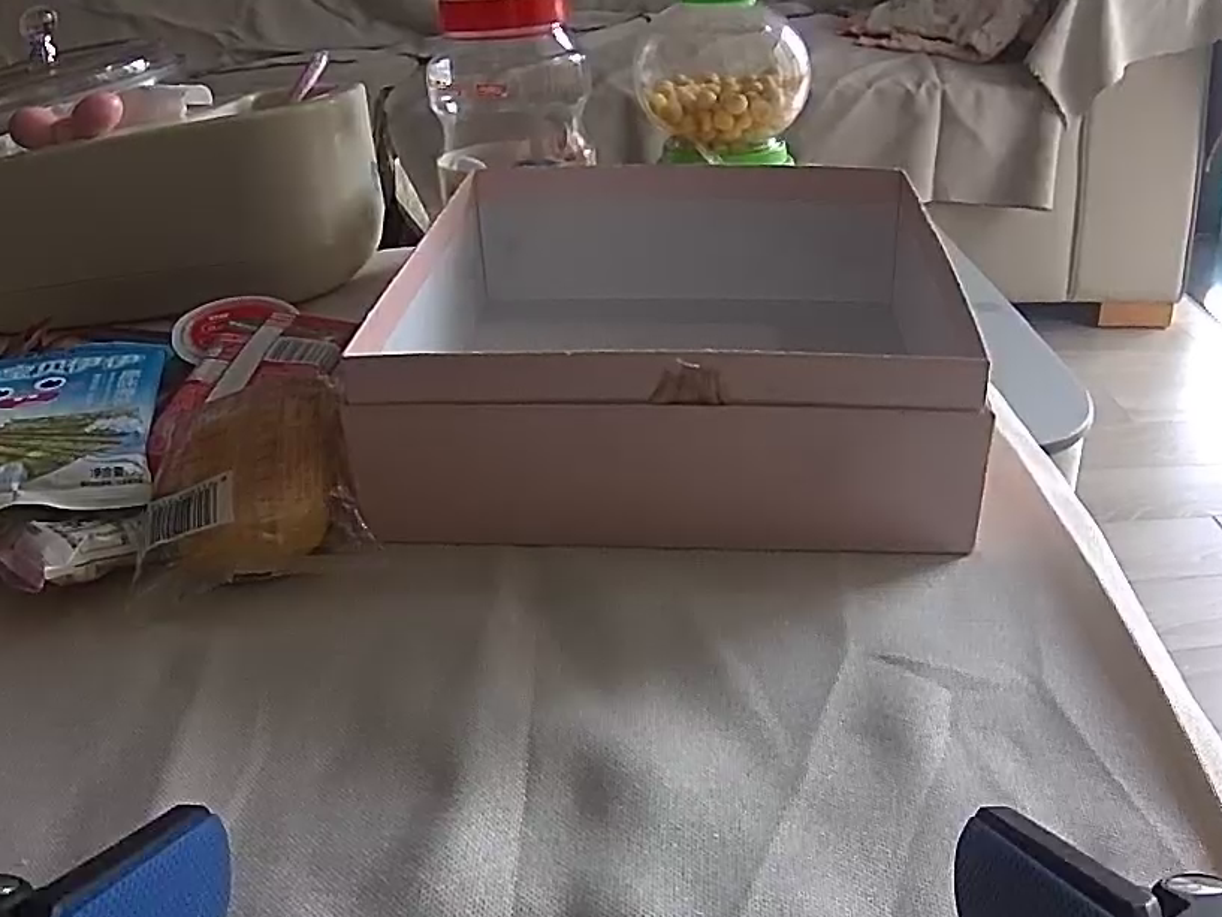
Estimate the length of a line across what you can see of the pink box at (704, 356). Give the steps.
Physical size ≈ 19.3 cm
Endpoints: (349, 350), (988, 362)
Size in pixels = √((988 - 349)² + (362 - 350)²) = 639 px
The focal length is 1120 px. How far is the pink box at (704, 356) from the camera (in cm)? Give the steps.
Distance from the camera = focal length × physical size / size in pixels = 1120 × 19.3 / 639 = 33.8 cm
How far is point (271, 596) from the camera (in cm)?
34.8
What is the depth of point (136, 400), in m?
0.409
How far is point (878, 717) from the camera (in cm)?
28.4
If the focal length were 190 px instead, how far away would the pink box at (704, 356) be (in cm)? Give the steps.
Distance from the camera = focal length × physical size / size in pixels = 190 × 19.3 / 639 = 5.7 cm
